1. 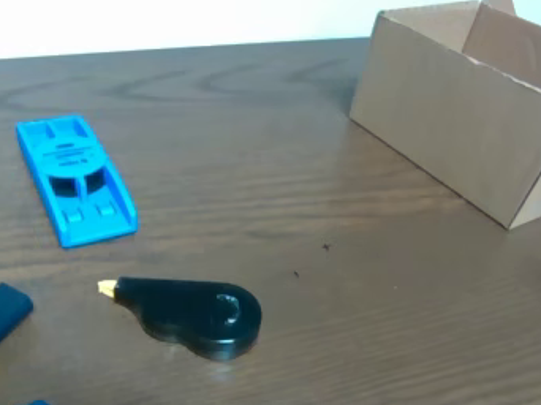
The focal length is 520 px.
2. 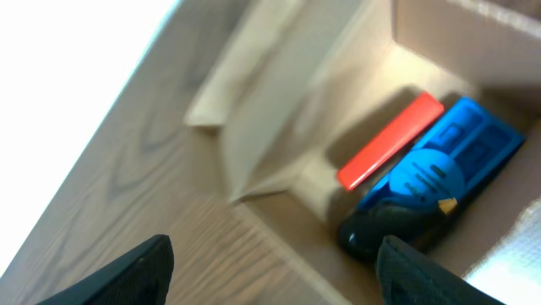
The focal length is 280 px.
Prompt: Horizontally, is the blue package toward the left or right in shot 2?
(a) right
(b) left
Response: (a)

